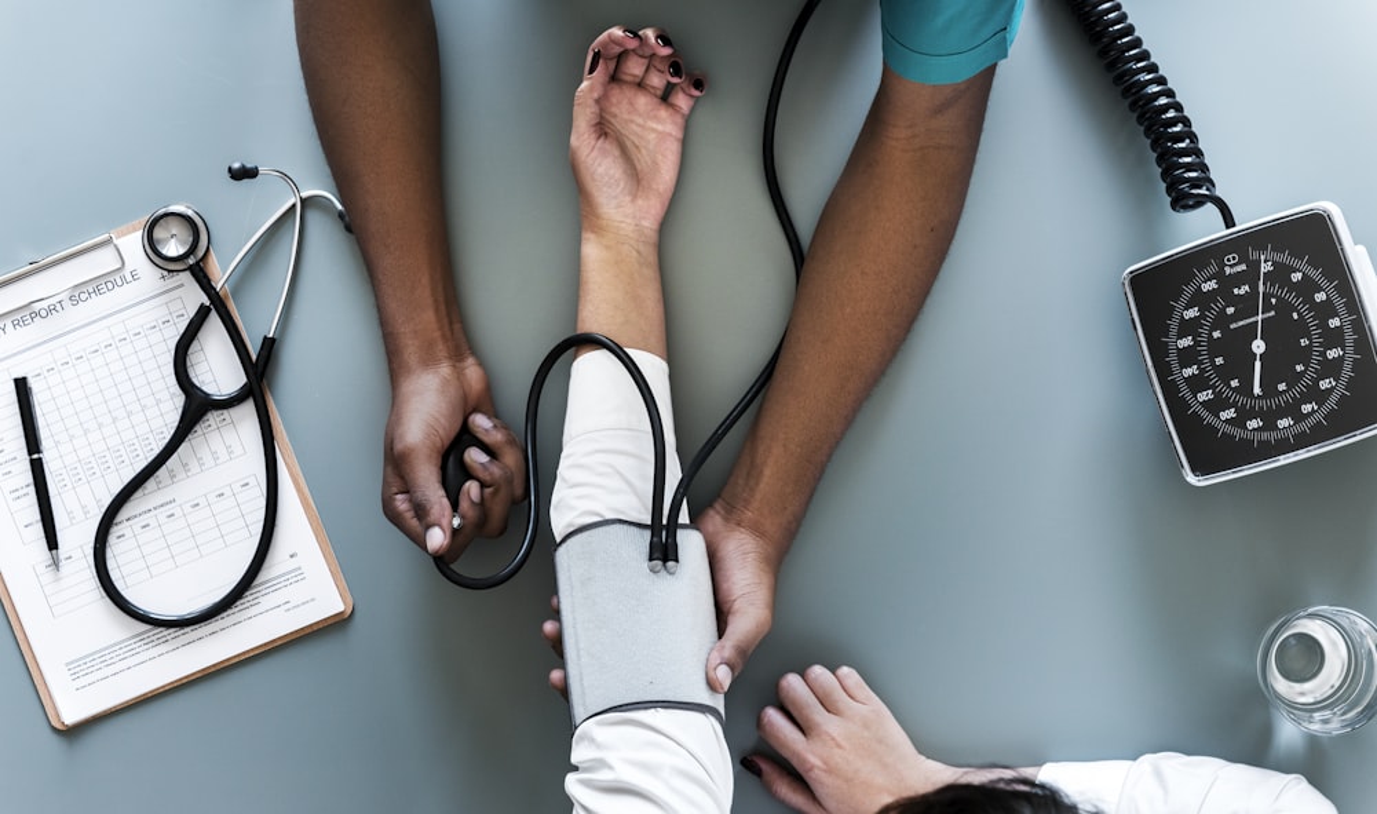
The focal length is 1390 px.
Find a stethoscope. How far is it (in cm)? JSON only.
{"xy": [185, 254], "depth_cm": 107.9}
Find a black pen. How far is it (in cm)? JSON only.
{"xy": [37, 464], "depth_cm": 107.0}
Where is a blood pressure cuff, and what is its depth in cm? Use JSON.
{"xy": [635, 623], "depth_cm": 92.1}
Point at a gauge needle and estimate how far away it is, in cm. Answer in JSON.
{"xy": [1259, 338], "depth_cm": 101.0}
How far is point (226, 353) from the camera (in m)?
1.09
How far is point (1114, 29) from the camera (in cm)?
106.2
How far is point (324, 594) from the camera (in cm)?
107.7
